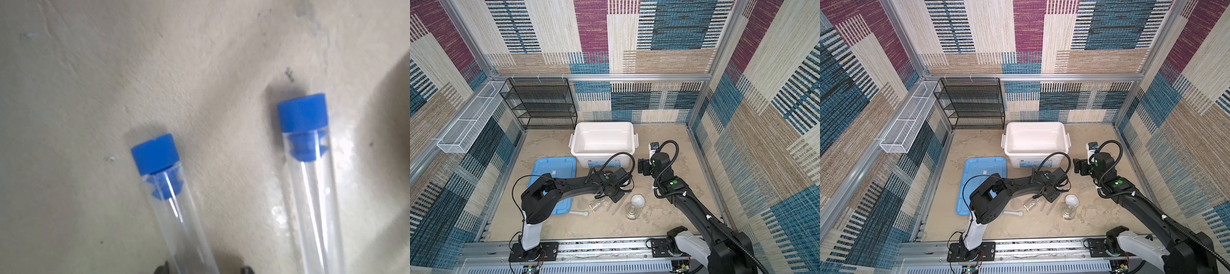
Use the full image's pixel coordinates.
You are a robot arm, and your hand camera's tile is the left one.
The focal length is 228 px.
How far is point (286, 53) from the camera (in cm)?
8.4
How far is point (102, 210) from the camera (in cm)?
9.7
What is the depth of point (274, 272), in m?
0.097
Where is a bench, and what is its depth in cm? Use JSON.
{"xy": [32, 129], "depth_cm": 9.3}
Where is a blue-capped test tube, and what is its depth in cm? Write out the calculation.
Pixel: (171, 214)
Endpoints: (171, 258), (208, 245)
Size in pixels = sqrt((208 - 171)^2 + (258 - 245)^2) = 39 px
Real size ≈ 1.7 cm
Distance = focal length * real size / size in pixels = 228 * 1.7 / 39 = 9.9 cm
